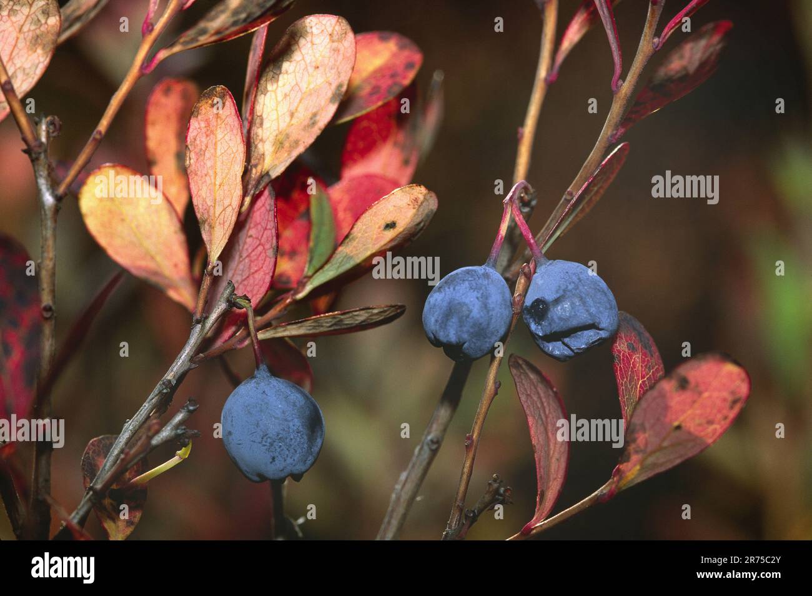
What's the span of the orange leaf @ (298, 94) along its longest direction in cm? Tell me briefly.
I make the orange leaf @ (298, 94) about 1.7 cm.

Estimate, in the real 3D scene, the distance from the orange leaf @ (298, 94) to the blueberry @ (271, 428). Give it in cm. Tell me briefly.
The distance is about 2.6 cm.

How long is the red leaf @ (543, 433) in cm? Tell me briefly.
close to 1.2 cm

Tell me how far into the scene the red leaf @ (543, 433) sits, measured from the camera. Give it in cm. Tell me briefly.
Looks like 7.5 cm.

